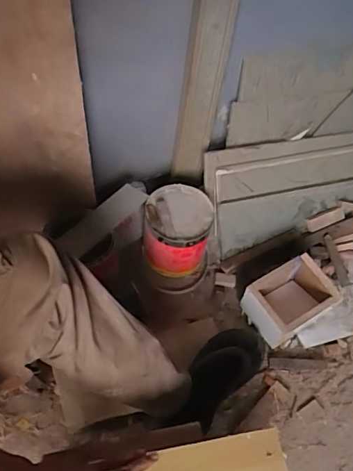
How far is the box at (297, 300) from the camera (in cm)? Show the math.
Endpoints: (253, 325), (322, 271)
True size: about 19.1 cm
Apparent size = sqrt((322 - 253)^2 + (325 - 271)^2) = 88 px
Focal length: about 450 px
Depth = focal length * true size / apparent size = 450 * 19.1 / 88 = 97.7 cm
